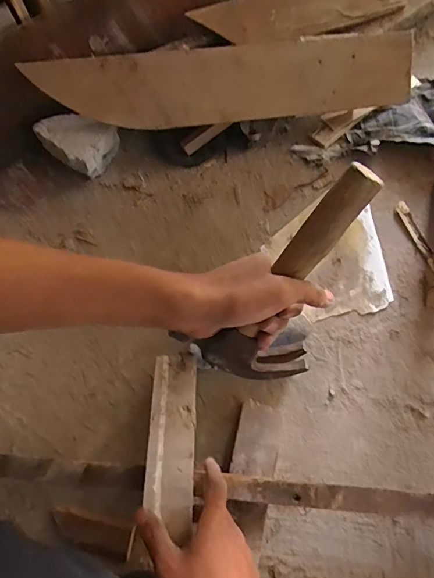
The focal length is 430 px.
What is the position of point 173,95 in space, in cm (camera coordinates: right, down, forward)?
(-6.2, -27.8, 61.0)

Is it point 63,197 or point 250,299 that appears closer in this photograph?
point 250,299

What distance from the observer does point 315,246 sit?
1.084ft

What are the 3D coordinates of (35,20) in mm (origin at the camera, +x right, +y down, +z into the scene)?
(-263, -388, 615)

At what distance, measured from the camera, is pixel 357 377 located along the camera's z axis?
1.834 ft

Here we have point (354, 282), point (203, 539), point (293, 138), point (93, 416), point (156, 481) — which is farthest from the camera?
point (293, 138)

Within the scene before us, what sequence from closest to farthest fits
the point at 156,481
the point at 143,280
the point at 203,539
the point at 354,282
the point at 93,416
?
1. the point at 143,280
2. the point at 203,539
3. the point at 156,481
4. the point at 93,416
5. the point at 354,282

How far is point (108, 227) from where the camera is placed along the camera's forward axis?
2.138 feet

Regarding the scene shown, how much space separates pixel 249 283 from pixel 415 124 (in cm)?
52.9

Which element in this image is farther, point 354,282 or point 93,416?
point 354,282

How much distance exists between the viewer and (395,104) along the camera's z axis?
0.691 metres

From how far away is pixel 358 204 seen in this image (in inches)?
12.13

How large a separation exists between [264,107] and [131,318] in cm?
46.6

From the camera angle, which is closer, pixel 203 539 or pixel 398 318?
pixel 203 539

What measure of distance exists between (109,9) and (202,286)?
526mm

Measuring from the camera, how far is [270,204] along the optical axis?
653 mm

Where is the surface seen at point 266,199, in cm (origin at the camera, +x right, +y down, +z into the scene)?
(7.6, -13.8, 65.4)

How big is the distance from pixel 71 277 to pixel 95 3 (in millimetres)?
509

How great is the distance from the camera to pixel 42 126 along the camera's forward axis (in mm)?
618

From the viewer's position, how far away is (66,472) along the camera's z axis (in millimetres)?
481

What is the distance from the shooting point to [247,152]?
2.240 ft

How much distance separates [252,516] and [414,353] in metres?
0.296

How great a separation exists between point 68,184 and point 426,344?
56.6 centimetres
